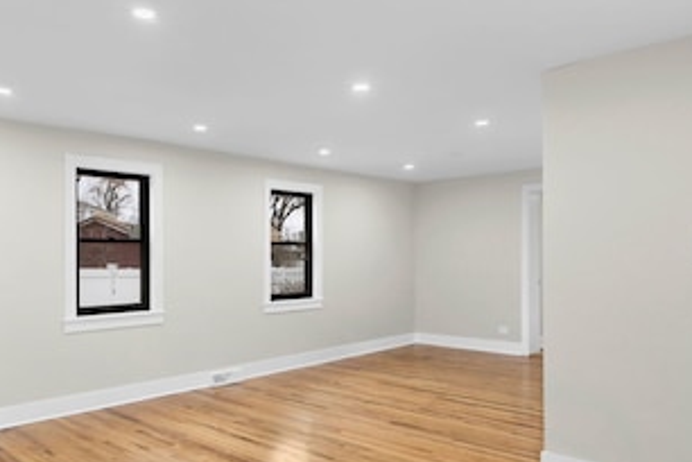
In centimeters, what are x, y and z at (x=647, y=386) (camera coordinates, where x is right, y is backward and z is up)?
(153, -295, -80)

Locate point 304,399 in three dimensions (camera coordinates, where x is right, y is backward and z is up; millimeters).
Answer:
(-396, -5132, -1542)

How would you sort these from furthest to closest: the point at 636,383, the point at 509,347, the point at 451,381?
the point at 509,347
the point at 451,381
the point at 636,383

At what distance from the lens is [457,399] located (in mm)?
5153

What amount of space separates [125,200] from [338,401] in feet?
8.78

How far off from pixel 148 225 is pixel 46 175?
3.28ft

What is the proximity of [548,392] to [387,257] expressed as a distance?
4.68 metres

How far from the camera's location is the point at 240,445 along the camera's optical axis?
3860 mm

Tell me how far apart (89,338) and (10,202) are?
1.28m

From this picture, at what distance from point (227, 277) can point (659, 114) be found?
165 inches

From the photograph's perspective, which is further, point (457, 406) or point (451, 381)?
point (451, 381)

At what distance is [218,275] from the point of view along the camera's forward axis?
5.80 metres

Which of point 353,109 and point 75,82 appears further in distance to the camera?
point 353,109

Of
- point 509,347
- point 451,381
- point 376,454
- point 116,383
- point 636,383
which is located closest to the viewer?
point 636,383

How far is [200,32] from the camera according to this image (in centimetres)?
275

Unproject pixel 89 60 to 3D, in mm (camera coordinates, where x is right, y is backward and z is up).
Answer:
(-1405, -3099, 920)

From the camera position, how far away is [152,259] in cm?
524

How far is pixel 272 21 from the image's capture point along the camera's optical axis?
265cm

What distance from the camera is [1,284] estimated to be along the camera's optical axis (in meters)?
4.26

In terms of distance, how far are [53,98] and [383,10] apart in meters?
2.49

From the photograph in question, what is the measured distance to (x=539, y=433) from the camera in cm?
417

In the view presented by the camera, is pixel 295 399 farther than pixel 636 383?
Yes

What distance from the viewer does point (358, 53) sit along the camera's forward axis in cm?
308
